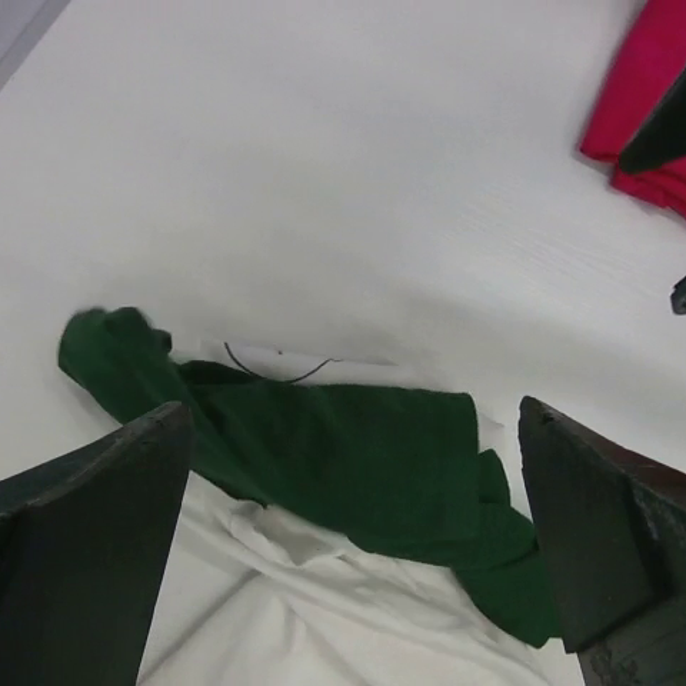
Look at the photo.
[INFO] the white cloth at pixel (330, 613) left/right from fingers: 1.4 centimetres left.
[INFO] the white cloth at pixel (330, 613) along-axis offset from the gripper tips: 2.5 centimetres.
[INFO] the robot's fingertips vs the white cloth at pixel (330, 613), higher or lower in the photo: Higher.
